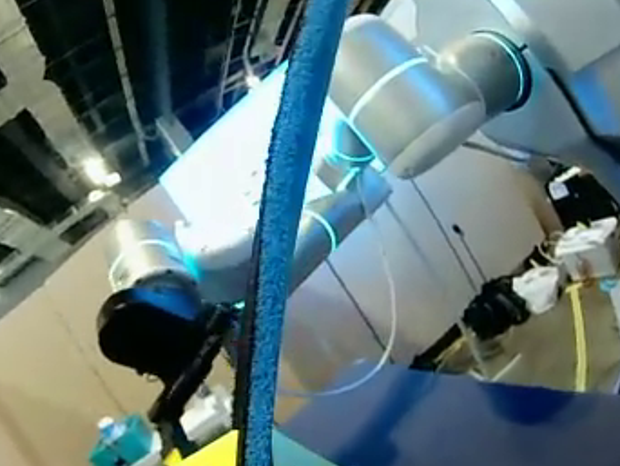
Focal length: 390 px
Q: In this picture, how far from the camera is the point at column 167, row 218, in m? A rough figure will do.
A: 2.11
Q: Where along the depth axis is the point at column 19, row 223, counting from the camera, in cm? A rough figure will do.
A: 517
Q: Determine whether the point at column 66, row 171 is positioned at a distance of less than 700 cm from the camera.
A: Yes
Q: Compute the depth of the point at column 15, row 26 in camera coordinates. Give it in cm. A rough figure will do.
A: 263
